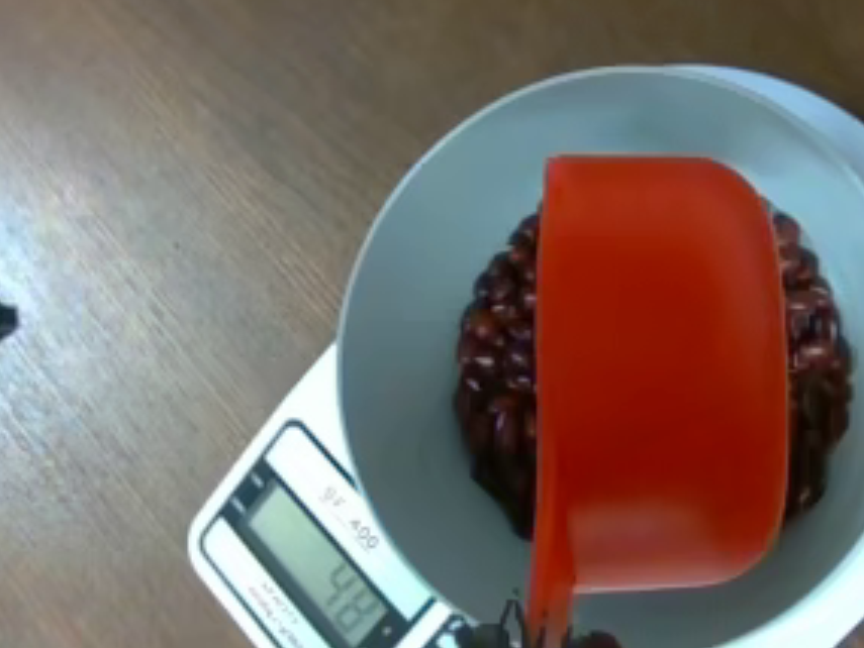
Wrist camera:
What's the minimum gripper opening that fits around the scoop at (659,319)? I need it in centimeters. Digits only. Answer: 3.0
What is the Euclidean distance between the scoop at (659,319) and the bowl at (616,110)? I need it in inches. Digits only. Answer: 3.9
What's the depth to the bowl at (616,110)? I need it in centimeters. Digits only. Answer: 20.8
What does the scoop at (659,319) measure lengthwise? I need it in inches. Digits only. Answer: 2.2
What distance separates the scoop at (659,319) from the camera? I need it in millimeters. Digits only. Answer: 118
